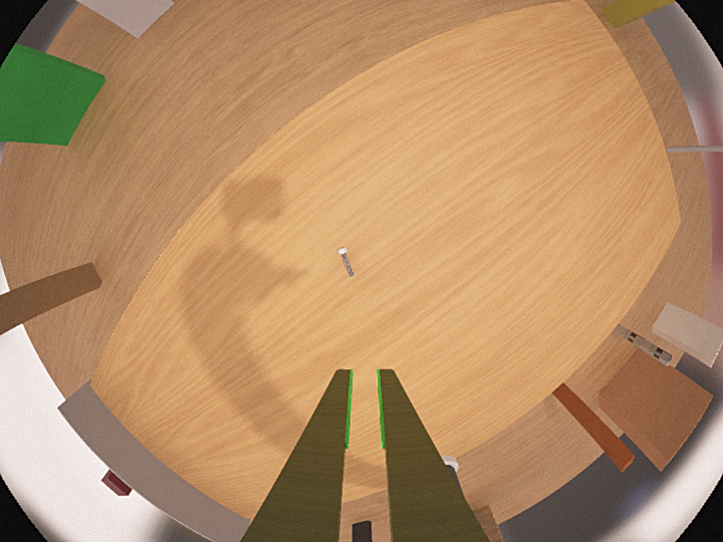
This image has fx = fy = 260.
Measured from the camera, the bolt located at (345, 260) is 0.31 meters away.
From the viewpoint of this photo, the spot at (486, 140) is 0.28 meters away.
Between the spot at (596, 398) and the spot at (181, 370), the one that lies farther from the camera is the spot at (596, 398).
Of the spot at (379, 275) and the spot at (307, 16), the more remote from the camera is the spot at (307, 16).
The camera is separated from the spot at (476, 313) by 0.34 meters.
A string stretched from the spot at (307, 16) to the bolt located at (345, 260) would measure 1.40 meters.
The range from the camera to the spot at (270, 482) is 0.44 meters.
